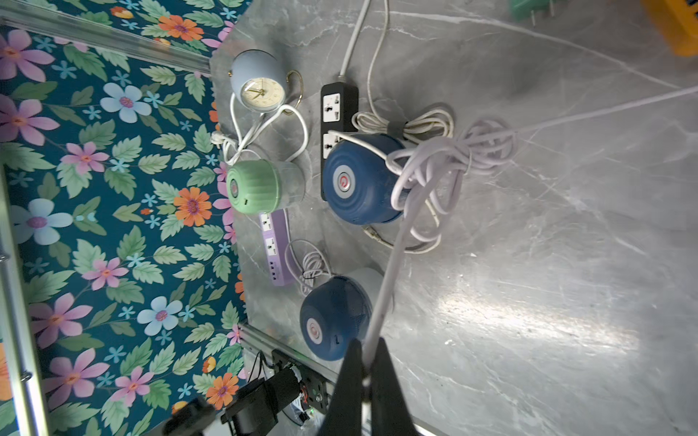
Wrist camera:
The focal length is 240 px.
in the picture how much farther away pixel (181, 212) is than pixel (523, 274)
Measure in m. Leave out the unit. 0.433
How far is pixel (142, 209) from me, looking through this camera? Measure in m. Leave out the unit. 0.614
So how far away from us is pixel (148, 95) in this picture? Measure in m. Leave out the unit. 0.628
Camera-to-pixel (472, 103) range? Measure in m. Leave out the unit. 0.257
distance pixel (181, 212) and pixel (142, 209)
Measure in m. Leave out the unit. 0.082
Is the camera closer to pixel (97, 269) than to pixel (362, 366)? No
